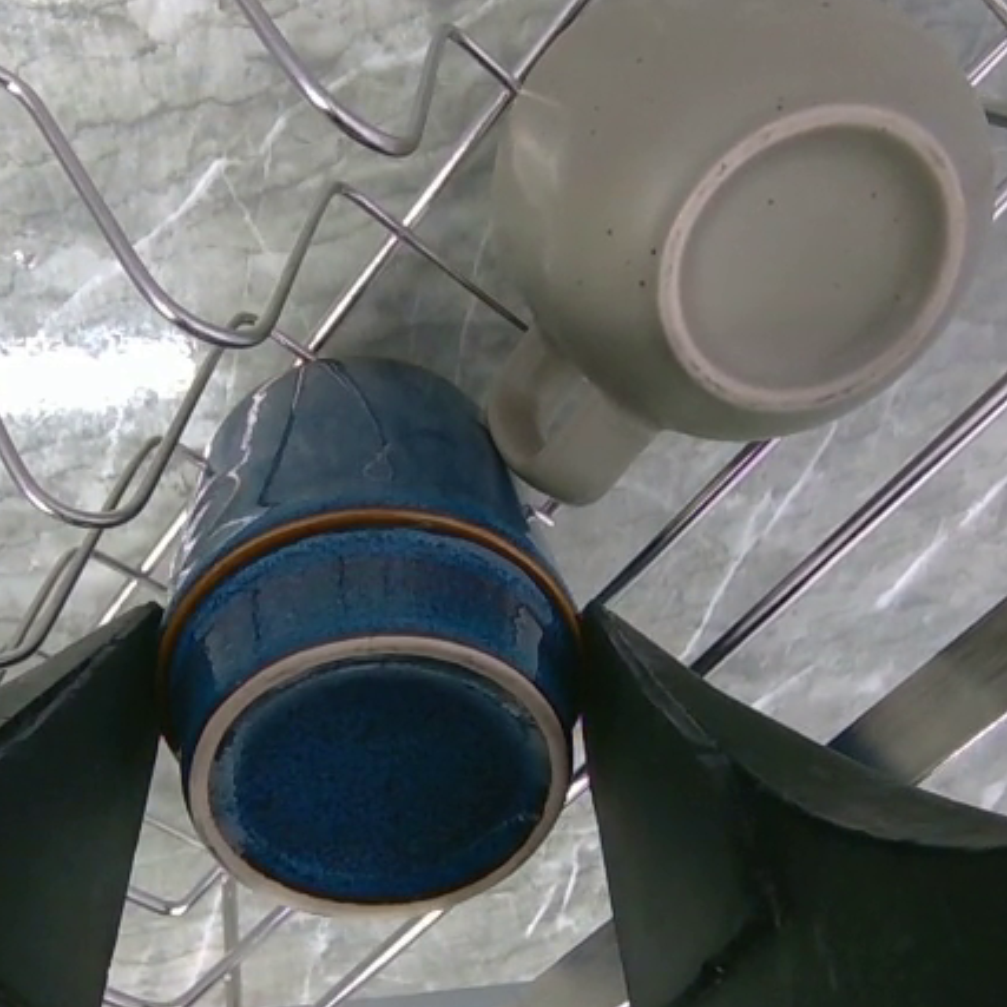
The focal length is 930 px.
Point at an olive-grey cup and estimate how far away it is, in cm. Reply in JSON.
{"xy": [739, 215], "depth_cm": 11.4}
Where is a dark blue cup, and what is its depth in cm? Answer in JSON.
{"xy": [373, 758], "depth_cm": 12.1}
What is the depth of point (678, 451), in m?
0.221
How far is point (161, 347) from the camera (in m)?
0.202
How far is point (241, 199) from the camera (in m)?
0.189
